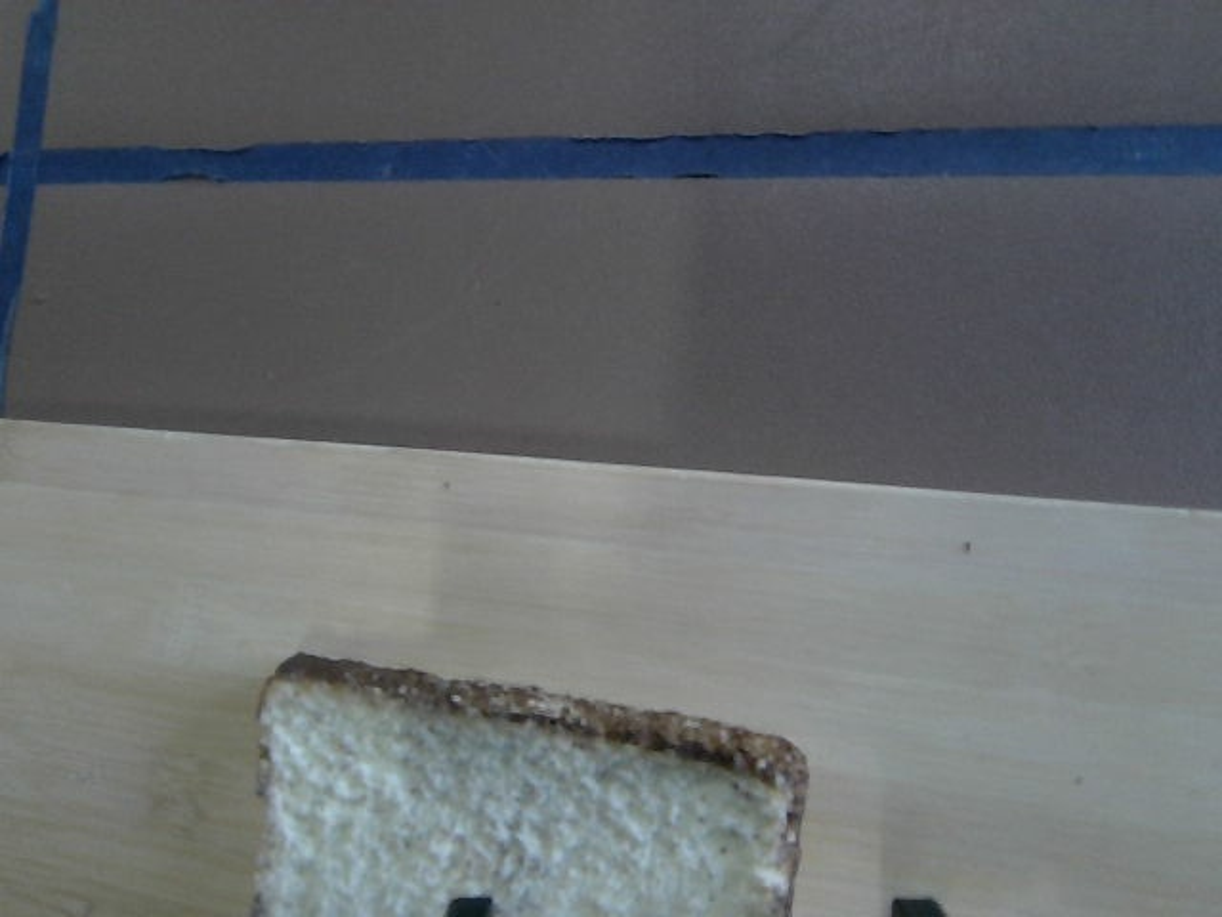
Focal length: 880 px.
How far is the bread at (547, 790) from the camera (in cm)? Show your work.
True size ≈ 10.9 cm
Opposite edges: (260, 785), (803, 796)
Apparent size = sqrt((803 - 260)^2 + (796 - 785)^2) = 543 px
Distance from the camera = focal length * true size / apparent size = 880 * 10.9 / 543 = 17.7 cm
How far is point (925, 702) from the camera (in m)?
0.165
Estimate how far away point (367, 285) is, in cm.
21.6
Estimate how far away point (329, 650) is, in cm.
19.7
